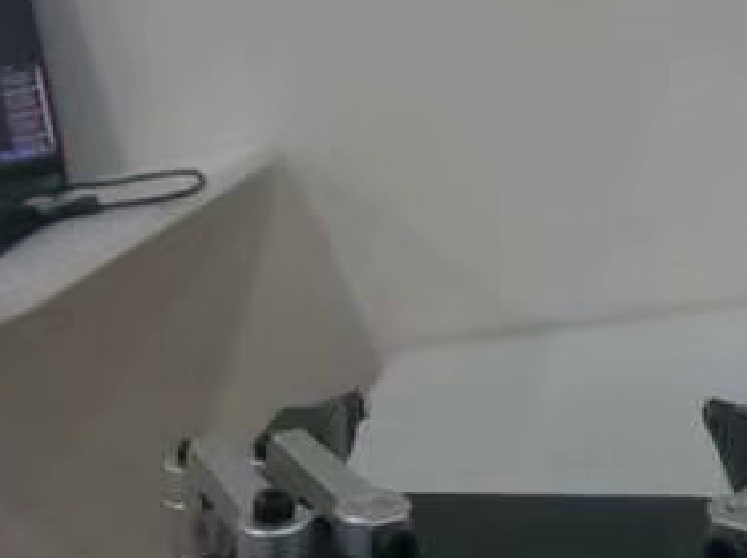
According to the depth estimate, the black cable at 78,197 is 62.1 centimeters from the camera.
